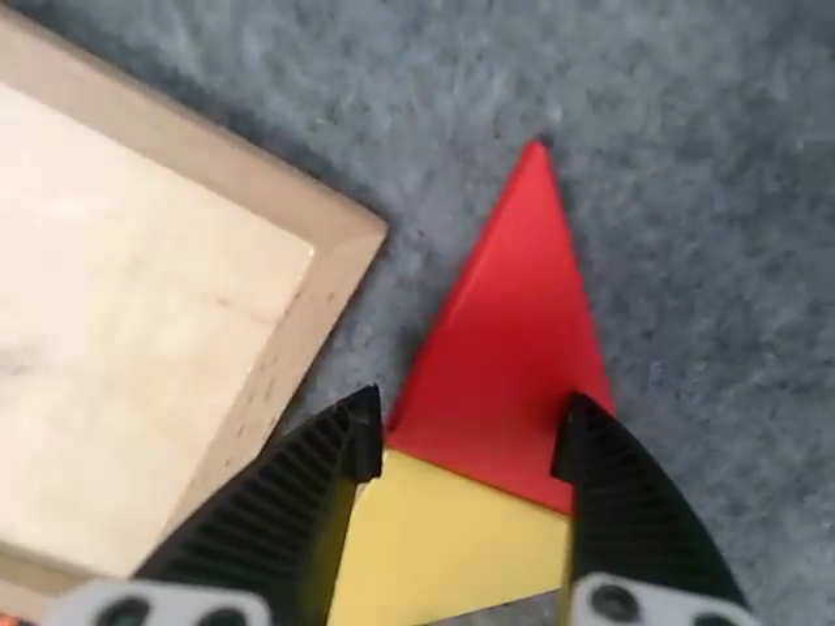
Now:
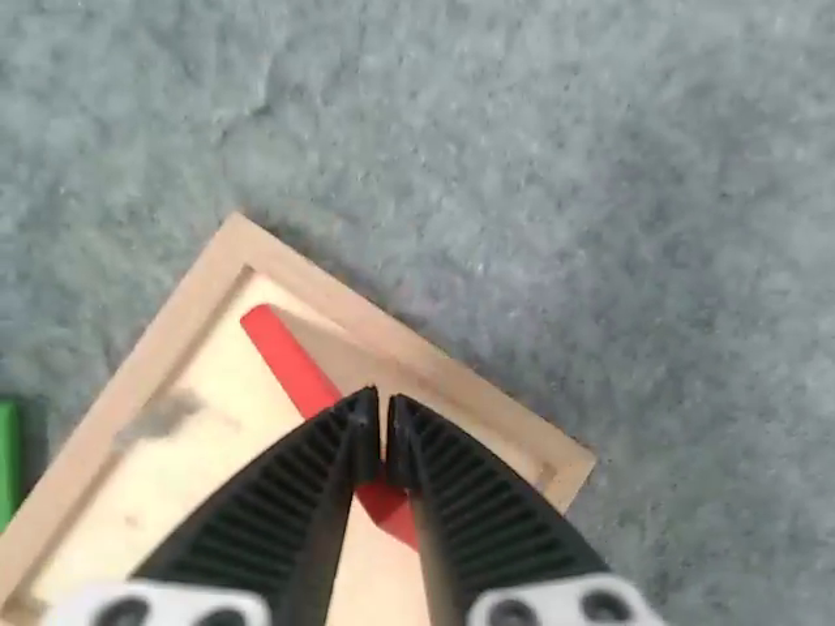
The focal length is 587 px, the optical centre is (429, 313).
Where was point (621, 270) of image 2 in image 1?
out of view
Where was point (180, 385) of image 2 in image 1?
out of view
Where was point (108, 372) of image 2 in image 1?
out of view
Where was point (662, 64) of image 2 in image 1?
out of view
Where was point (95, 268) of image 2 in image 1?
out of view
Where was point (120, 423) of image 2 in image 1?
out of view
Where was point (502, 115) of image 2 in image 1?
out of view
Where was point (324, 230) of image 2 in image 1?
out of view
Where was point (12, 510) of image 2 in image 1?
out of view
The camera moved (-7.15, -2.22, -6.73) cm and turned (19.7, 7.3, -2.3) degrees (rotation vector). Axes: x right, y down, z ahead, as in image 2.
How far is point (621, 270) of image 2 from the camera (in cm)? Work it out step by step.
Match in image 1: out of view, so can't triangulate
Estimated depth ≈ 17.6 cm
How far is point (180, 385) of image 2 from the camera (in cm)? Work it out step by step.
Match in image 1: out of view, so can't triangulate
Estimated depth ≈ 15.2 cm
